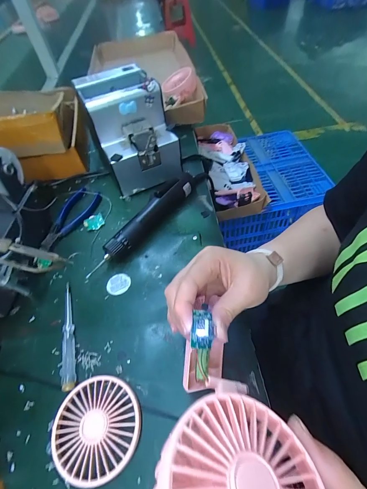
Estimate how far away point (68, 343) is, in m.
0.300
